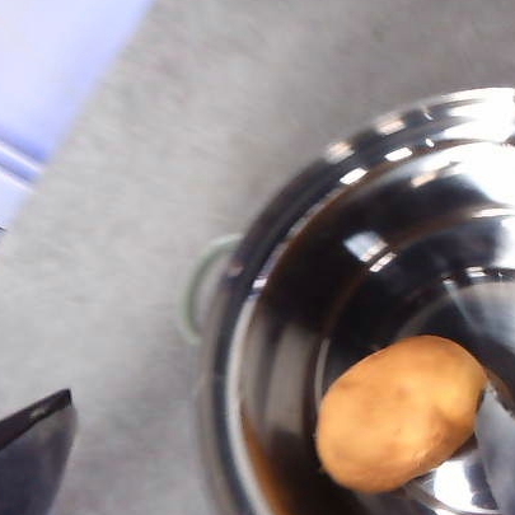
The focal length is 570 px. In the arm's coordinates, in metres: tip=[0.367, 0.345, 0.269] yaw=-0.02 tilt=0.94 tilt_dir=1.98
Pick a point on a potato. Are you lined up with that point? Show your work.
Potato: at (401, 412)
Where the gripper would land if lowered straight down: (470, 499)
Gap right in the image ~ -0.012 m
Gap up in the image ~ 0.031 m
Image right, in the arm's axes = (cos(yaw), sin(yaw)) = (cos(-0.02), sin(-0.02)) = (1.000, -0.020)
Image up, in the arm's axes = (-sin(yaw), cos(yaw)) = (0.020, 1.000)
Move = gap right * image right + gap up * image up = -0.012 * (1.000, -0.020) + 0.031 * (0.020, 1.000) = (-0.011, 0.031) m
Goal = tip + move = (0.367, 0.345) + (-0.011, 0.031) = (0.356, 0.376) m
Length of the move = sqrt((-0.011)**2 + 0.031**2) = 0.033 m
Lined up (within 0.02 m)? 0.033 >= 0.02, so no
